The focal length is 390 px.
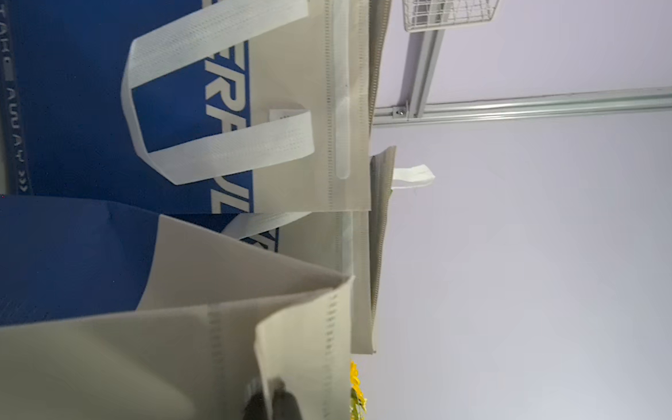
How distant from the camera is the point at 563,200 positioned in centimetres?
82.7

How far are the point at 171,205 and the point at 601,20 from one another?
72.4 cm

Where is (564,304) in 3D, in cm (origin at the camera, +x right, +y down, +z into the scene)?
(40.0, 15.8, 77.7)

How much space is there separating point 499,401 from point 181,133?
718 mm

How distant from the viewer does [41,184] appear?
0.253m

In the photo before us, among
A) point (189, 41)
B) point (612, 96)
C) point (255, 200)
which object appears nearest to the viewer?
point (189, 41)

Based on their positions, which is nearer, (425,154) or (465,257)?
(465,257)

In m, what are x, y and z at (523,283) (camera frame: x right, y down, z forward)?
(0.339, 0.126, 0.790)

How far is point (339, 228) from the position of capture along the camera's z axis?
0.320 metres

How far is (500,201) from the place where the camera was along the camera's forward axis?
83.2 cm

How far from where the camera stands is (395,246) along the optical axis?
2.689ft

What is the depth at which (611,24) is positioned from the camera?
0.682 metres

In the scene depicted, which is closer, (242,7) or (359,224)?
(242,7)

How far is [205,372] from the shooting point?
3.37 inches

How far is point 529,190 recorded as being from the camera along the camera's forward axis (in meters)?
0.835

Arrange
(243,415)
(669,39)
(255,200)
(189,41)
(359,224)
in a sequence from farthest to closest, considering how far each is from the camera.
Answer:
1. (669,39)
2. (359,224)
3. (255,200)
4. (189,41)
5. (243,415)

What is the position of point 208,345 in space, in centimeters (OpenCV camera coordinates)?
(-2.9, 2.8, 8.4)

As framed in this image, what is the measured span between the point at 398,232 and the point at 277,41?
61.2 centimetres

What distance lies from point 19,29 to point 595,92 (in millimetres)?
954

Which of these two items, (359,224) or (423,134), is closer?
(359,224)

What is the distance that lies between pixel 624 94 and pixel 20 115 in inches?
39.26

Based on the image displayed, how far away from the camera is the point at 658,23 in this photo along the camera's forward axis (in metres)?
0.685

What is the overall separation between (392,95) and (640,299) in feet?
1.820
